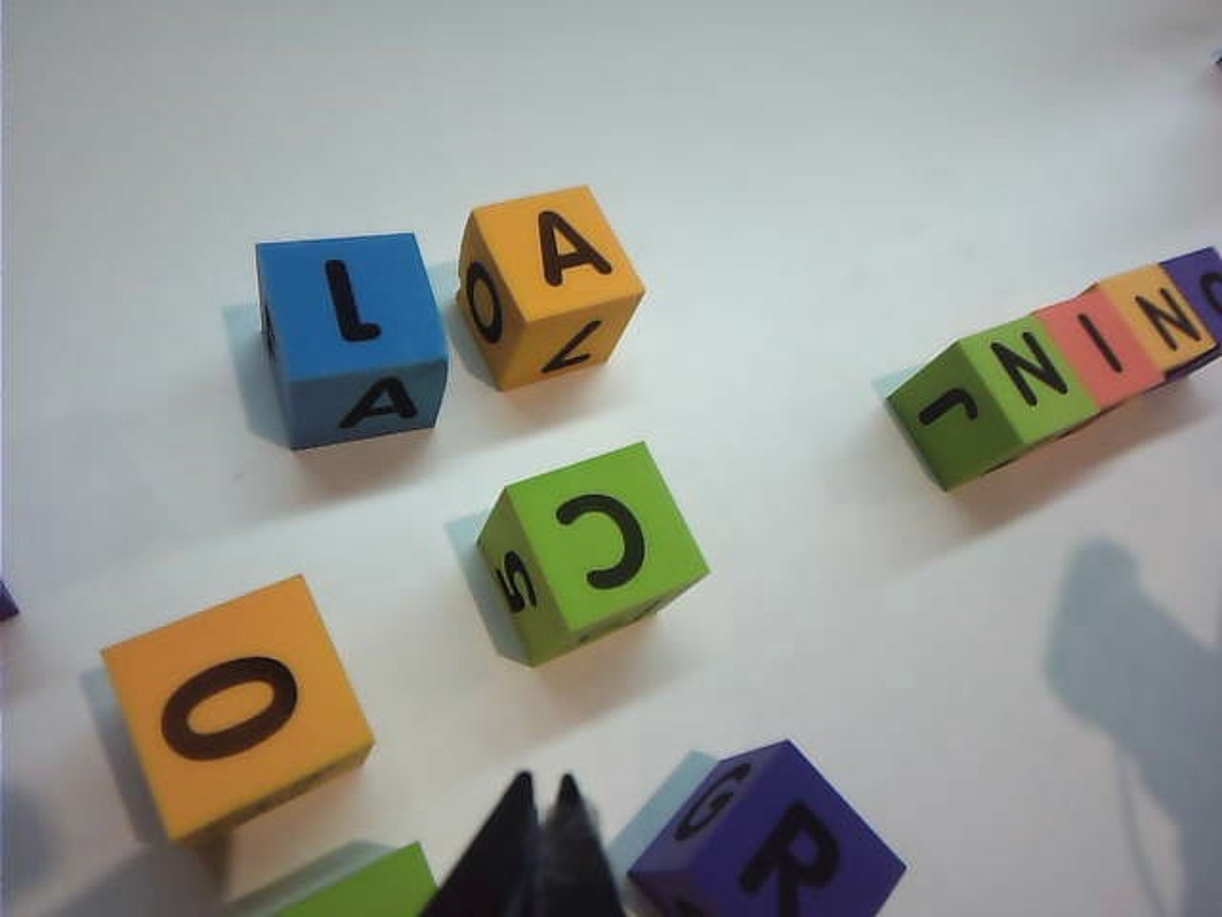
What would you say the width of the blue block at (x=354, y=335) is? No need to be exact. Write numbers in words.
five centimetres

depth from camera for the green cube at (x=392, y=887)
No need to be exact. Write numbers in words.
twenty-one centimetres

